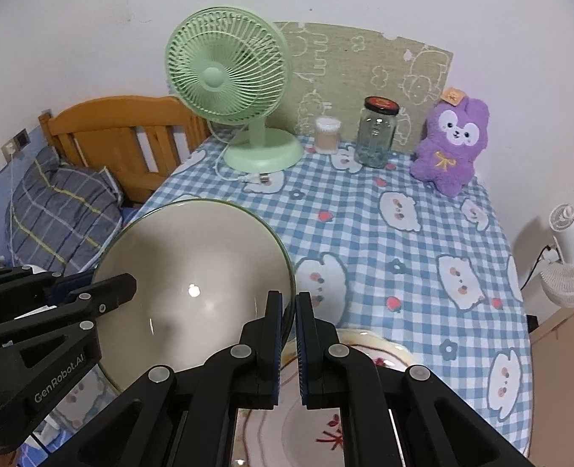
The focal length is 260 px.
Operator: When you look at this picture and think about how far things are from the camera, which would you say is nearer, the checked worktop near (394, 256) or the patterned plate near (322, 430)?
Robot: patterned plate
Operator: How far is the held bowl near (195, 282) from me, looking through this camera, in mm?
Robot: 169
Operator: Which one is deeper in the image, pixel (260, 191) or pixel (467, 317)?
Robot: pixel (260, 191)
Operator: Checking: how far is pixel (392, 336) from my camera right now, in mm?
Robot: 282
Operator: From the patterned plate near (322, 430), how far is the checked worktop near (394, 256), in mm?
Robot: 261
Operator: So how far away from us is pixel (467, 131) in this picture, in mm?
Robot: 390
Operator: which is nearer, pixel (260, 150) or pixel (408, 377)
Robot: pixel (408, 377)
Operator: What is the distance between the camera and pixel (424, 252), in mm?
Robot: 371
